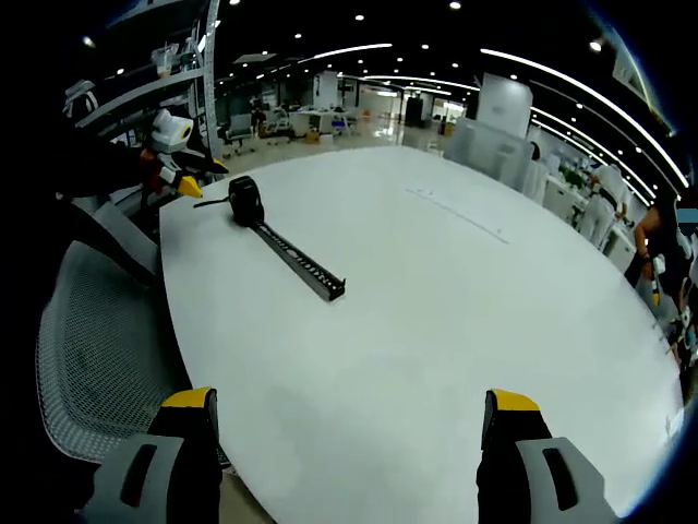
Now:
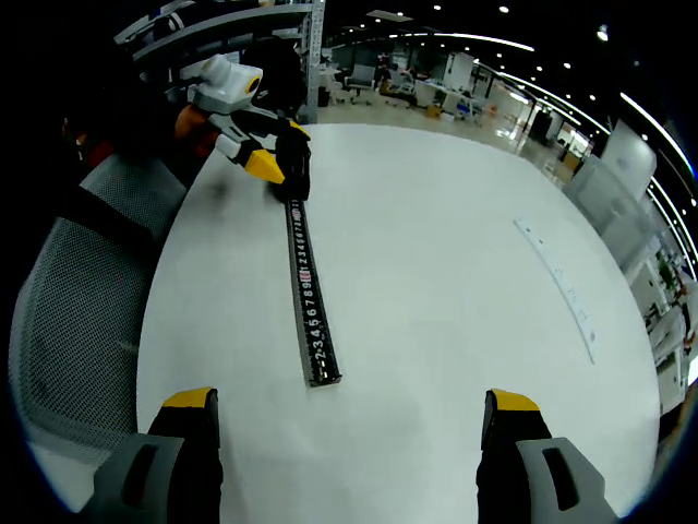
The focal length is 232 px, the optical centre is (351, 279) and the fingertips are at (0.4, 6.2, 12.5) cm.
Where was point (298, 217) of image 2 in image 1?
[268, 232]
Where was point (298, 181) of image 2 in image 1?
[254, 208]
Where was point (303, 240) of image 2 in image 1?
[286, 246]
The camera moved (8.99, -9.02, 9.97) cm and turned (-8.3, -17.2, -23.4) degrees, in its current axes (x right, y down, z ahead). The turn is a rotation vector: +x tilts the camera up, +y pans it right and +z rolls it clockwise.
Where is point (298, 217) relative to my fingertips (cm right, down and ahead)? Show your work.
Same point in image 1: (268, 232)
Lens distortion: small
Without the rotation = (268, 232) rotated by (8.3, 17.2, 23.4) degrees = (369, 184)
Parallax in x = 369 - 298 = 71 px
Pixels from centre = 369 - 351 = 18 px
Depth = (focal length * move right - pixels from centre * move ahead) / parallax = (232 * 8.99 - 18 * 9.97) / 71 = (2085.68 - 179.46) / 71 = 1906.22 / 71 = 26.8 cm
Right of the camera ~ -6.5 cm
Down from the camera ~ -7.5 cm
From the fingertips = (right, down, depth) - fingertips = (-6.5, -7.5, 26.8) - (0.4, 6.2, 12.5) = (-6.9, -13.7, 14.3) cm
Between the fingers? no
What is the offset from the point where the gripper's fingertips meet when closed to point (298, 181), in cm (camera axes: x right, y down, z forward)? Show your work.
Same point in image 1: (254, 208)
Lens distortion: small
Without the rotation = (254, 208) rotated by (8.3, 17.2, 23.4) degrees = (366, 156)
Parallax in x = 366 - 298 = 68 px
Pixels from centre = 366 - 351 = 15 px
Depth = (focal length * move right - pixels from centre * move ahead) / parallax = (232 * 8.99 - 15 * 9.97) / 68 = (2085.68 - 149.55) / 68 = 1936.13 / 68 = 28.5 cm
Right of the camera ~ -7.1 cm
Down from the camera ~ -13.1 cm
From the fingertips = (right, down, depth) - fingertips = (-7.1, -13.1, 28.5) - (0.4, 6.2, 12.5) = (-7.5, -19.3, 16.0) cm
Between the fingers? no
